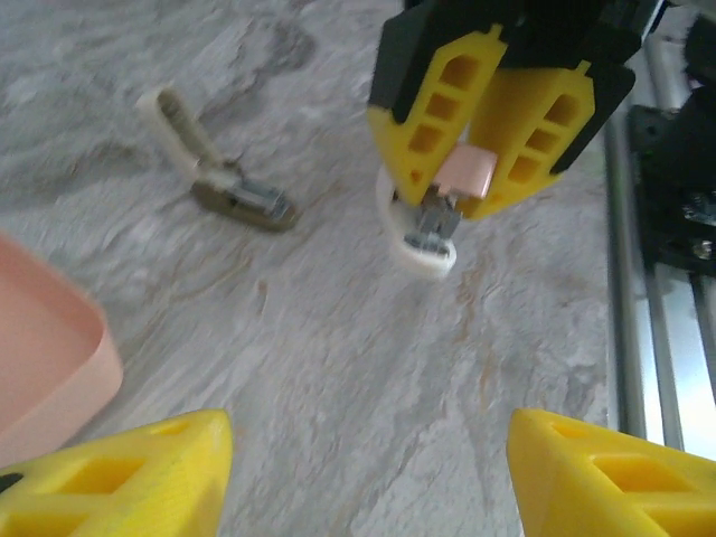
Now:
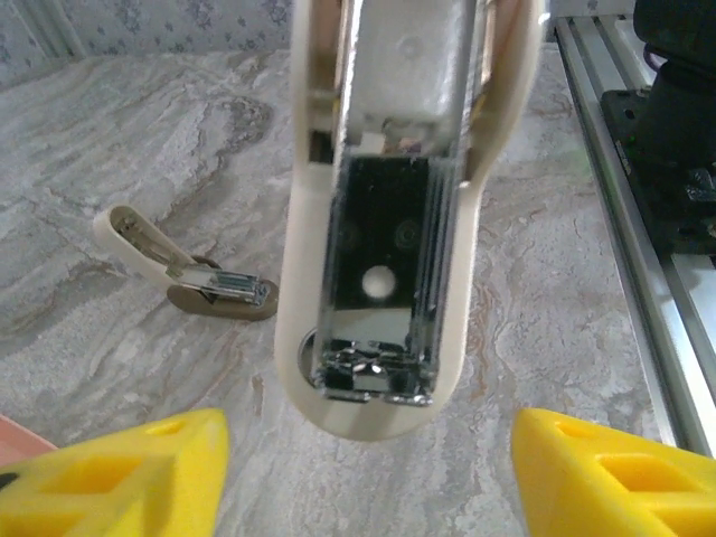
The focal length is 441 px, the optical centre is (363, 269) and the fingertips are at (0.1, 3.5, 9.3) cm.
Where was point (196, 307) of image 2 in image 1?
[215, 206]
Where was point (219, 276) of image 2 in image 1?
[244, 184]
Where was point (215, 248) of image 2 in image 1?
[240, 160]
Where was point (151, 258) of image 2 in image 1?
[184, 150]
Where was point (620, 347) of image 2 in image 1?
[592, 328]
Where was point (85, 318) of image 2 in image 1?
[105, 193]
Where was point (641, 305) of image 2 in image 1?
[618, 298]
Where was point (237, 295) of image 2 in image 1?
[257, 205]
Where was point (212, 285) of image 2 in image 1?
[234, 190]
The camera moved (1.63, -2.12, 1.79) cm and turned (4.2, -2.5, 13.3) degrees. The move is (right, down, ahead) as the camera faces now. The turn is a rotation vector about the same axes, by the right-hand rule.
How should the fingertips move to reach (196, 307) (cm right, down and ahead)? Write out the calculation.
Same point in image 1: (215, 206)
Lens distortion: small
With the camera's turn undone = (215, 206) rotated by (-4.2, 2.5, -13.3) degrees = (230, 272)
Parallax in y = 272 - 307 = -35 px
Pixels from centre = 272 - 269 = 3 px
Depth = (focal length * move down - pixels from centre * move ahead) / parallax = (441 * (-2.12) - 3 * 1.79) / (-35) = (-934.92 - 5.37) / (-35) = -940.29 / (-35) = 26.9 cm
Right of the camera = (x - centre x) * depth / focal length = (196 - 363) * 26.9 / 441 = -10.2 cm
Down from the camera = (y - centre y) * depth / focal length = (307 - 269) * 26.9 / 441 = 2.3 cm
From the fingertips = (right, down, depth) - fingertips = (-10.2, 2.3, 26.9) - (0.1, 3.5, 9.3) = (-10.3, -1.2, 17.6) cm
Between the fingers? no
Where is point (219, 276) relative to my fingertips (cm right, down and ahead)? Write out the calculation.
Same point in image 1: (244, 184)
Lens distortion: small
With the camera's turn undone = (244, 184) rotated by (-4.2, 2.5, -13.3) degrees = (253, 244)
Parallax in x = 253 - 219 = 34 px
Pixels from centre = 253 - 363 = -110 px
Depth = (focal length * move right - pixels from centre * move ahead) / parallax = (441 * 1.63 - (-110) * 1.79) / 34 = (718.83 - (-196.9)) / 34 = 915.73 / 34 = 26.9 cm
Right of the camera = (x - centre x) * depth / focal length = (219 - 363) * 26.9 / 441 = -8.8 cm
Down from the camera = (y - centre y) * depth / focal length = (276 - 269) * 26.9 / 441 = 0.4 cm
From the fingertips = (right, down, depth) - fingertips = (-8.8, 0.4, 26.9) - (0.1, 3.5, 9.3) = (-8.9, -3.1, 17.6) cm
Between the fingers? no
